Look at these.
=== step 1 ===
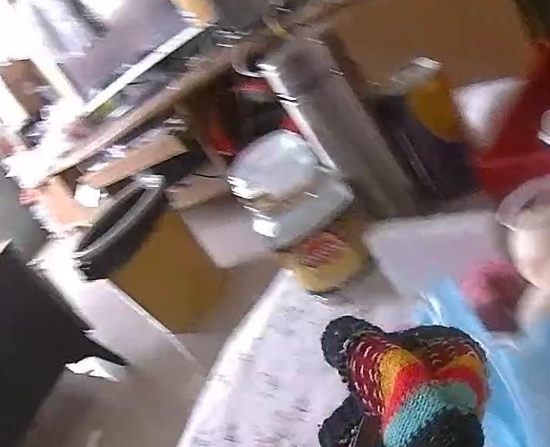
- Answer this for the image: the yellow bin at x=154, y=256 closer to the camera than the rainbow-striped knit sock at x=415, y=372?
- no
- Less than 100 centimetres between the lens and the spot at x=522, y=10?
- yes
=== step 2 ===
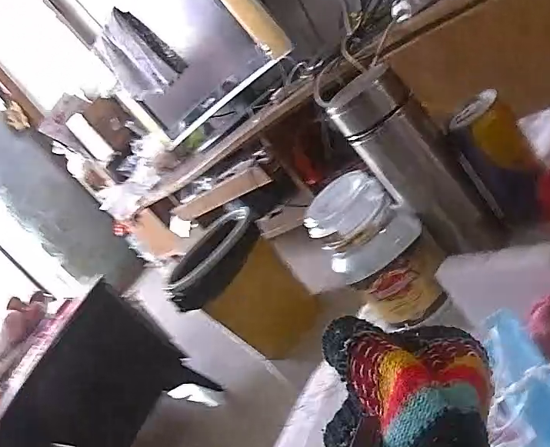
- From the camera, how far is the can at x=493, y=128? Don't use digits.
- forty-two centimetres
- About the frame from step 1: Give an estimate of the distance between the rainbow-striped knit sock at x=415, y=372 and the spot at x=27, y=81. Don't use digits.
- two hundred fifty-eight centimetres
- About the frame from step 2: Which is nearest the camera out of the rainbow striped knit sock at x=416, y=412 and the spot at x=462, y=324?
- the rainbow striped knit sock at x=416, y=412
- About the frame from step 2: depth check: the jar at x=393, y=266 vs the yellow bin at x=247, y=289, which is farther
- the yellow bin
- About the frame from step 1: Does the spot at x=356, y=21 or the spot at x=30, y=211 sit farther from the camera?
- the spot at x=30, y=211
